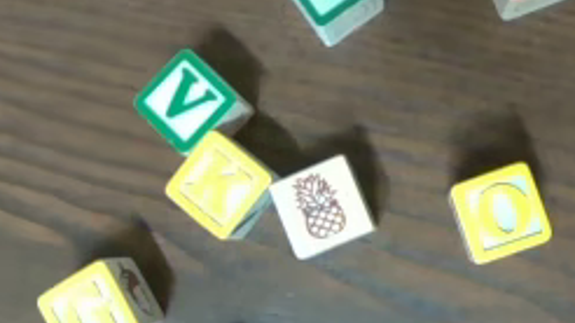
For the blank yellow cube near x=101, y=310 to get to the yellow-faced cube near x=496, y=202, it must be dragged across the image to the right.
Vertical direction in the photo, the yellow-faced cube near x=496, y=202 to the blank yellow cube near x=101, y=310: down.
